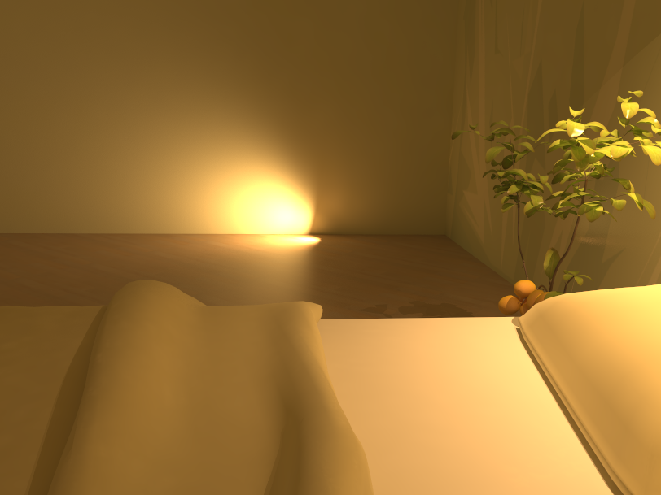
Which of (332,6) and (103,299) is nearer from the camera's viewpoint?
(103,299)

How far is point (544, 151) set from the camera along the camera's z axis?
3.17 m

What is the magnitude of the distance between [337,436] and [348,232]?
373 centimetres

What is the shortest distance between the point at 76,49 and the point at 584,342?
12.0ft

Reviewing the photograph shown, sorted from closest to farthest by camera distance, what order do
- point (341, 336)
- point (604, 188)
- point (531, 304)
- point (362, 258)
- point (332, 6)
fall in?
point (341, 336), point (531, 304), point (604, 188), point (362, 258), point (332, 6)

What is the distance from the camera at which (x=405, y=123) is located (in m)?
4.49

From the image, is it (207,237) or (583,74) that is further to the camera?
(207,237)

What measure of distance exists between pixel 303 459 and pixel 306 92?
3.72 m

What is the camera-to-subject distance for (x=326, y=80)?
437 cm

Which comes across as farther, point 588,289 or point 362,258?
point 362,258

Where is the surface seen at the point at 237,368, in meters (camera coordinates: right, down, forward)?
(-0.17, 0.22, 1.33)

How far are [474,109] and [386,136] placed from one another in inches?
25.0

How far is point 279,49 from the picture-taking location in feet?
14.1

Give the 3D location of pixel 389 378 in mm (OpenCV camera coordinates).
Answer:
(114, 252, 1396)

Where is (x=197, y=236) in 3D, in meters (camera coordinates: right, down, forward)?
(-0.81, -0.07, 4.42)

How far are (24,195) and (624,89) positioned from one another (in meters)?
3.38

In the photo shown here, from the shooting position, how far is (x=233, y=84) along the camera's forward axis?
14.1 ft

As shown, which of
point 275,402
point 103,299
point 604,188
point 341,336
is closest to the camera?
point 275,402

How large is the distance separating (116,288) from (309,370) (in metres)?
2.30

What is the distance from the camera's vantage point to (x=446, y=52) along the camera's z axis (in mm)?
4424

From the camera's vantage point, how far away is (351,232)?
15.1ft

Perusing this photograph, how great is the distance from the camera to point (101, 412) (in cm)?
99

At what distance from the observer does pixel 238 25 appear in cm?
424
